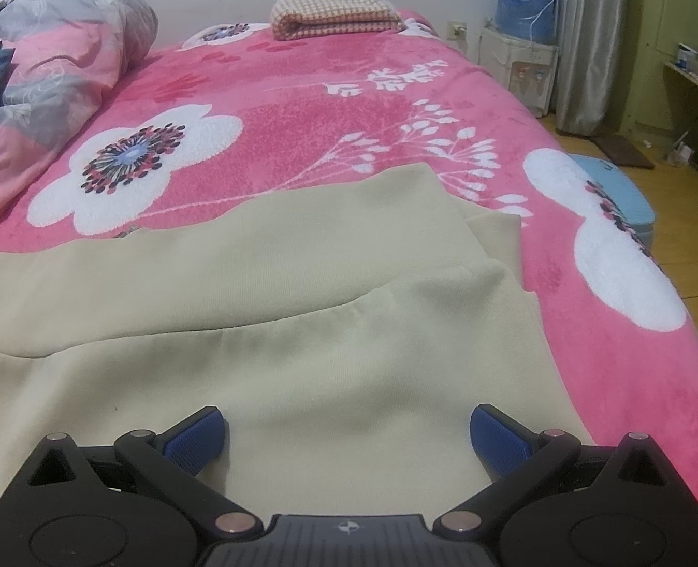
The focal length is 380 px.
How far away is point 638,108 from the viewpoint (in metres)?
1.265

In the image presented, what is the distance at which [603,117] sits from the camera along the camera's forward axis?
1.258m

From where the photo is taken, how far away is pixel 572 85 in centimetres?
121.2

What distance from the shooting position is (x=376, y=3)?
593mm

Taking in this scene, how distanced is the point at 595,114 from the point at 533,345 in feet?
5.304

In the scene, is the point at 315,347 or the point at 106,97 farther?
the point at 106,97

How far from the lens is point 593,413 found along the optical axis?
0.145 meters

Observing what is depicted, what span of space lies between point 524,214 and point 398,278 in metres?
0.123

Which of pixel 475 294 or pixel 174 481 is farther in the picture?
pixel 475 294

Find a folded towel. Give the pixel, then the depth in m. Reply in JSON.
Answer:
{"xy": [333, 13], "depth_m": 0.584}

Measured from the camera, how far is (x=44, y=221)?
293mm

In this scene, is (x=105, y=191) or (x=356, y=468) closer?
(x=356, y=468)

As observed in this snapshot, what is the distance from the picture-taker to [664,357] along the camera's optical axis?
0.524ft

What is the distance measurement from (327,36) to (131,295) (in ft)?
2.047

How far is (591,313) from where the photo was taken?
0.182 meters

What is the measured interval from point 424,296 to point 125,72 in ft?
2.429

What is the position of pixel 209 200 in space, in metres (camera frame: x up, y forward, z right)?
(0.065, 0.279, -0.106)

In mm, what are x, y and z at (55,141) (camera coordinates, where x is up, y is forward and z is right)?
(199, 376, -383)
